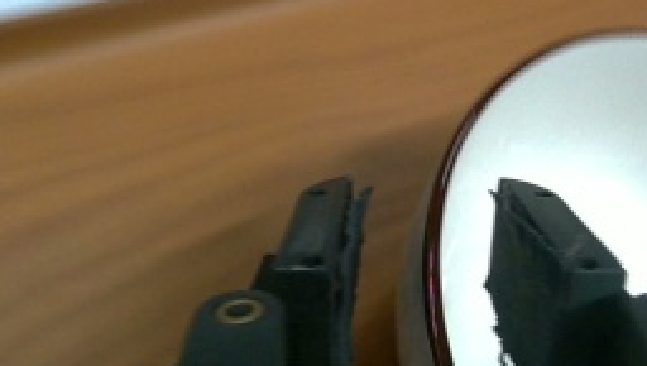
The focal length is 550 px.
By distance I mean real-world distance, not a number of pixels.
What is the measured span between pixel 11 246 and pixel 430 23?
0.458 feet

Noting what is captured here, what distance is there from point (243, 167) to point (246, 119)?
0.015m

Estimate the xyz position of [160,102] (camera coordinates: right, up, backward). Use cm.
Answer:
(-4.4, 2.2, -15.6)

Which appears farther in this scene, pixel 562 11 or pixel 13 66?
pixel 562 11

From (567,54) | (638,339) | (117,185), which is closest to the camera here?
(638,339)

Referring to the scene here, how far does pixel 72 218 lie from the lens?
0.139m

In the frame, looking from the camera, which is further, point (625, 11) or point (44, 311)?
point (625, 11)

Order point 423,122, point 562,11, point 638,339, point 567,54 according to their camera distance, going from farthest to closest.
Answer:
point 562,11
point 423,122
point 567,54
point 638,339

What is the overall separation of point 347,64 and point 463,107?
0.129 ft

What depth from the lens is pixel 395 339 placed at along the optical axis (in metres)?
0.136

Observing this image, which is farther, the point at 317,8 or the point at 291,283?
the point at 317,8

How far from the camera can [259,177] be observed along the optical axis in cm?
15.1

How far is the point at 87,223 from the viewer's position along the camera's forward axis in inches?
5.46

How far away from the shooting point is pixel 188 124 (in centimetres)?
15.5

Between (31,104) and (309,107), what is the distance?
2.88 inches

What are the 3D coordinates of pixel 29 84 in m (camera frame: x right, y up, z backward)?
(-0.077, 0.026, -0.152)

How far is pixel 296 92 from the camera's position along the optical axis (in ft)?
0.542

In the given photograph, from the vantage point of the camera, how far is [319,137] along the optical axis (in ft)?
0.524

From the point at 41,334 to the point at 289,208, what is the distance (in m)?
0.064

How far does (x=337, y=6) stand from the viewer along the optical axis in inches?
7.17

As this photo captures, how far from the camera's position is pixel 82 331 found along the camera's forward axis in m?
0.128

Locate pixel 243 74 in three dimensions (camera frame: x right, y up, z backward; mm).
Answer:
(-23, 32, -165)

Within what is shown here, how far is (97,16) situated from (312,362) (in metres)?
0.122
